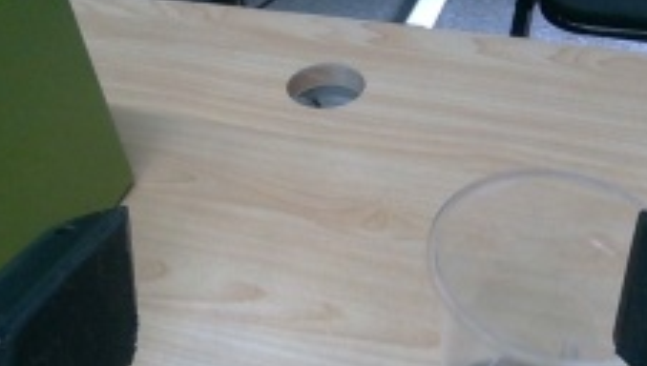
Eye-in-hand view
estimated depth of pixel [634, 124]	0.352m
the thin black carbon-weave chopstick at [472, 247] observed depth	thin black carbon-weave chopstick not visible
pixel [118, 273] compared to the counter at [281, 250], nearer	pixel [118, 273]
